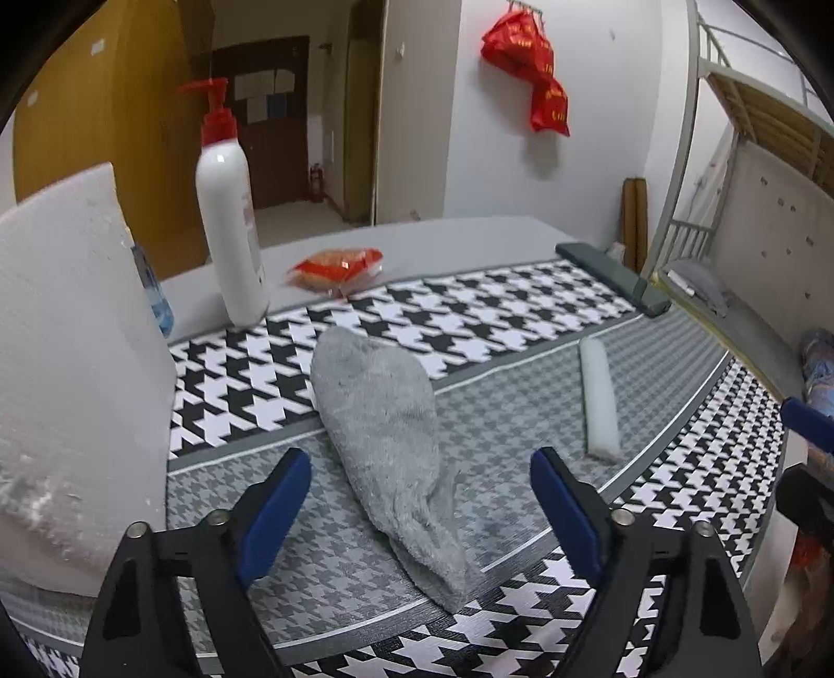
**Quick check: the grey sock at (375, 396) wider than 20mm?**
yep

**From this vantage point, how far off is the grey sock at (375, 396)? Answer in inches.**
About 5.6in.

